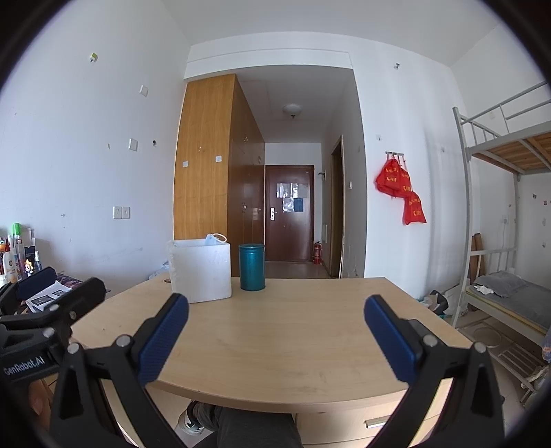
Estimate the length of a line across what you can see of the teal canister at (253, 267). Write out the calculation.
Real size ≈ 8.2 cm
Opposite edges: (239, 267), (264, 267)
Size in pixels = 264 − 239 = 25 px
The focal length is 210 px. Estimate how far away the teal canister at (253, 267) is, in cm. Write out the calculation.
Distance = focal length × real size ÷ size in pixels = 210 × 8.2 ÷ 25 = 68.9 cm
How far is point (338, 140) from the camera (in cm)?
261.6
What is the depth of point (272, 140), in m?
4.118
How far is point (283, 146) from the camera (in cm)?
429.0
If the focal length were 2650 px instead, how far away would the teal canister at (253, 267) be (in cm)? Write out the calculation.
Distance = focal length × real size ÷ size in pixels = 2650 × 8.2 ÷ 25 = 869.2 cm
